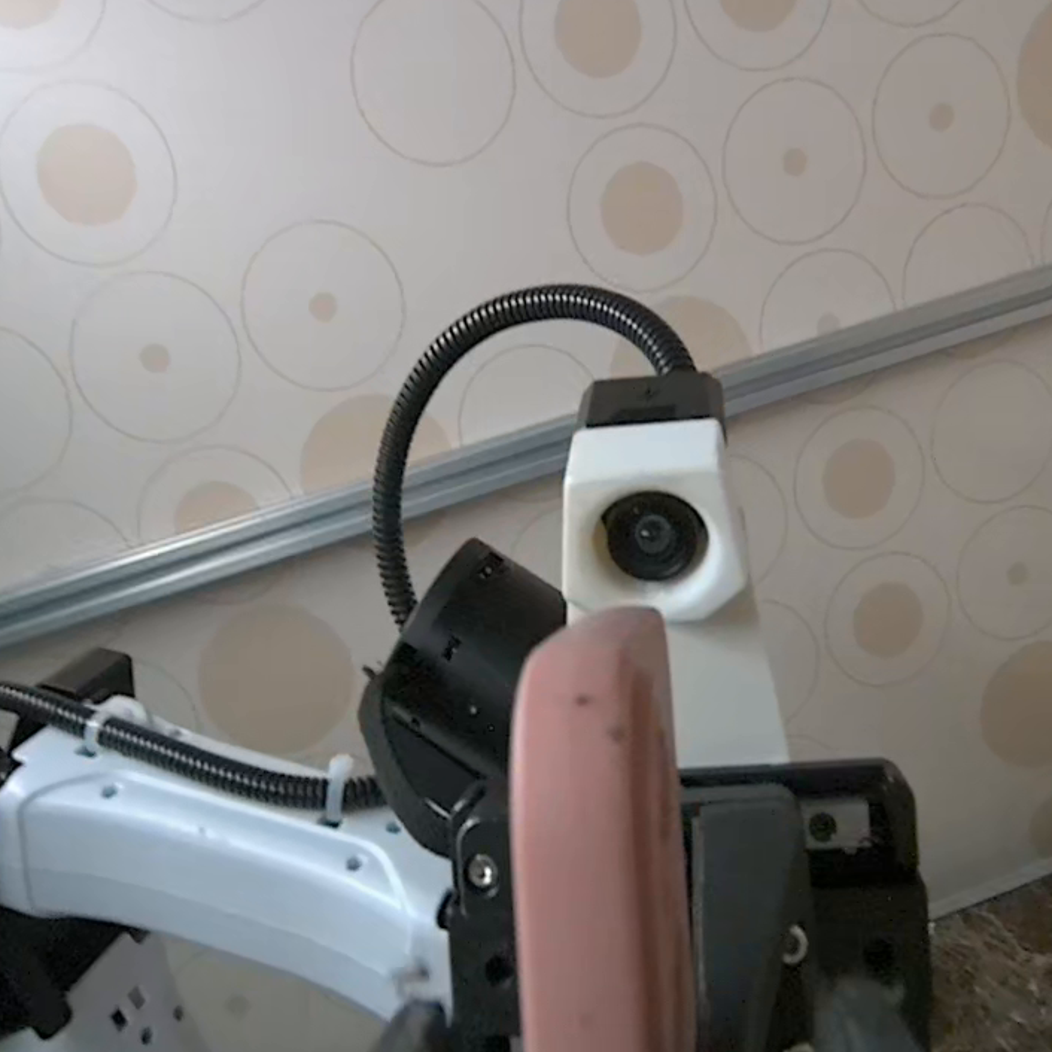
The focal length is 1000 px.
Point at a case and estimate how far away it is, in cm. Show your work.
Location: (605, 899)
Edges: (521, 1001), (692, 989)
Apparent span = sqrt((692 - 521)**2 + (1001 - 989)**2) = 171 px
Physical span ~ 1.5 cm
Distance = focal length * physical span / apparent span = 1000 * 1.5 / 171 = 8.8 cm
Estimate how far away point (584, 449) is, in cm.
19.5
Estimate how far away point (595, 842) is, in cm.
9.1
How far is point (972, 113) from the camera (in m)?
0.72
